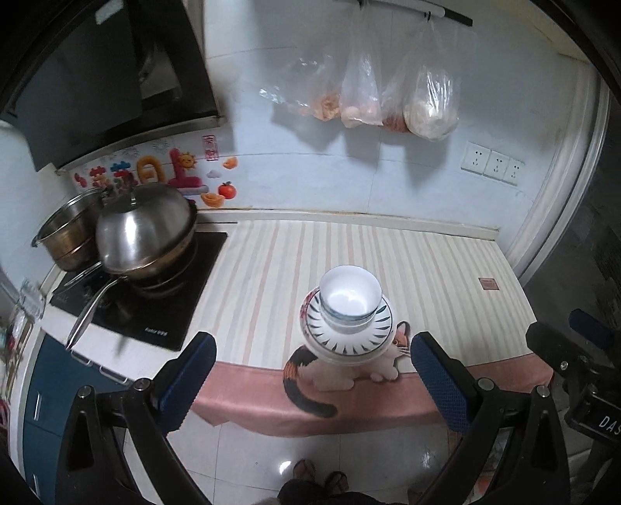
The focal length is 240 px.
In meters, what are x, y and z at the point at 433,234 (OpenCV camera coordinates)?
(0.423, -0.099, 0.740)

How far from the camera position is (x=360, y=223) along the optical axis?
749mm

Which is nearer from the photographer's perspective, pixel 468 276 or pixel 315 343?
pixel 315 343

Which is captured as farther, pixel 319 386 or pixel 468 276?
pixel 468 276

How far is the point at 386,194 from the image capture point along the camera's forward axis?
2.216 ft

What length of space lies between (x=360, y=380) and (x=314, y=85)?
60.8 centimetres

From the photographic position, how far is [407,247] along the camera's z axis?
0.690 metres

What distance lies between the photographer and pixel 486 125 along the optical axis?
0.452 m

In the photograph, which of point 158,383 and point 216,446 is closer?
point 158,383

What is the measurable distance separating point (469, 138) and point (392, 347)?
60.3 centimetres

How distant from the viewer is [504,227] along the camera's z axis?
69.7cm

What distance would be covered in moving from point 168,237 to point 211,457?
1081 millimetres

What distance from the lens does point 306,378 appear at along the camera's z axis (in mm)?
423

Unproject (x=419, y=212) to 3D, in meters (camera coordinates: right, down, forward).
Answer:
(0.354, -0.166, 0.711)

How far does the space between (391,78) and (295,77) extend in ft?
0.690

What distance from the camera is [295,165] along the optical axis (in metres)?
0.628

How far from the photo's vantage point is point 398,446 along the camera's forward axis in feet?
2.833

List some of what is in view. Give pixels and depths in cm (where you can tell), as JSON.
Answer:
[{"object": "pot", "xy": [70, 232]}, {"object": "striped counter", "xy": [427, 264], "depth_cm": 64.2}, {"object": "lidded steel pan", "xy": [145, 232], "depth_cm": 42.2}, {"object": "hob", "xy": [147, 295], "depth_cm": 52.0}]
